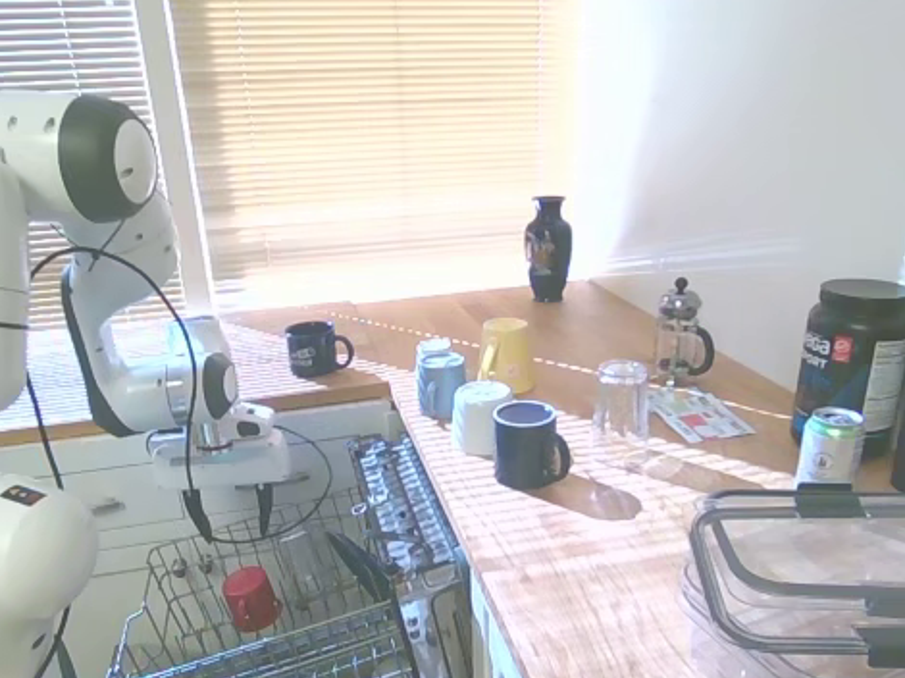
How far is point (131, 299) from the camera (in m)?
0.823
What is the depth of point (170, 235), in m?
0.800
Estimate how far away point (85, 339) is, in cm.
87.6
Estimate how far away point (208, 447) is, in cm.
108.6
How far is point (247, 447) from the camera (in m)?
1.102
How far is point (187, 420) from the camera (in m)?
0.974
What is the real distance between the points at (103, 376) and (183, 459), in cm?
22.2
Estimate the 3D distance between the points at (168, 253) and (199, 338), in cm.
21.4
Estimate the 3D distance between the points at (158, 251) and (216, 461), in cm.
39.8
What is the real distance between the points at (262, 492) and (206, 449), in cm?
10.6
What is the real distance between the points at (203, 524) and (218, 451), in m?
0.128
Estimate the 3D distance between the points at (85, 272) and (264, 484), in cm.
43.4
